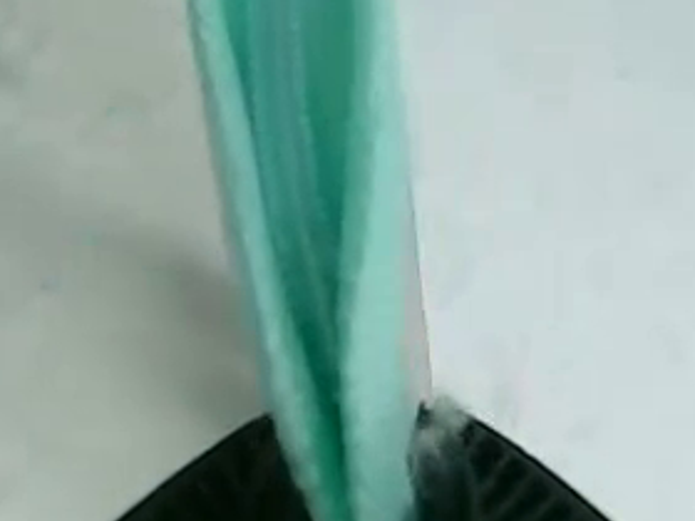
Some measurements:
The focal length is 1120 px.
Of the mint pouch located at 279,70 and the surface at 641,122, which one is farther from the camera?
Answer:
The surface at 641,122
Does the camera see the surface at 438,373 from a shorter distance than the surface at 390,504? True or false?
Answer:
False
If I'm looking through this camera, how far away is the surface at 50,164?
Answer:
270mm
